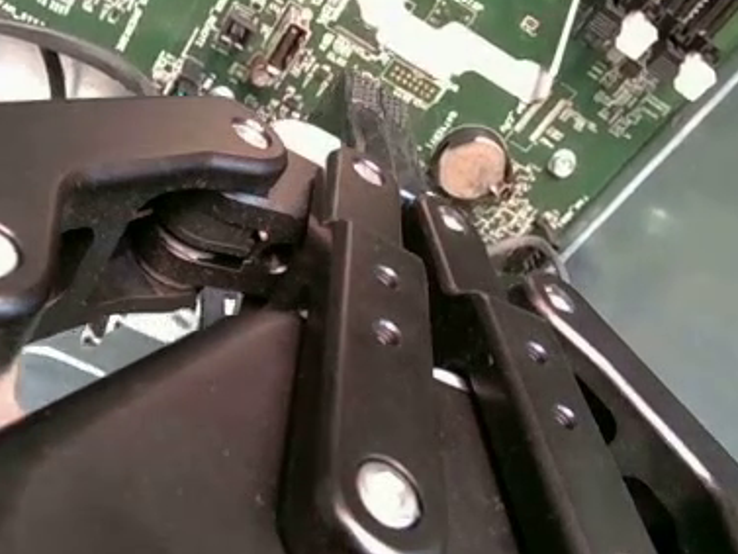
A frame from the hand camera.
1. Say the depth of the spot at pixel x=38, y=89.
22.4 centimetres
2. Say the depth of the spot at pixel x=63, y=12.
20.0 centimetres
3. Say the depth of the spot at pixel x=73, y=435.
6.4 centimetres
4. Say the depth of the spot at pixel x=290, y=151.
13.3 centimetres
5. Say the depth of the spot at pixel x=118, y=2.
20.0 centimetres
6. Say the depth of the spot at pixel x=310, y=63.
21.3 centimetres
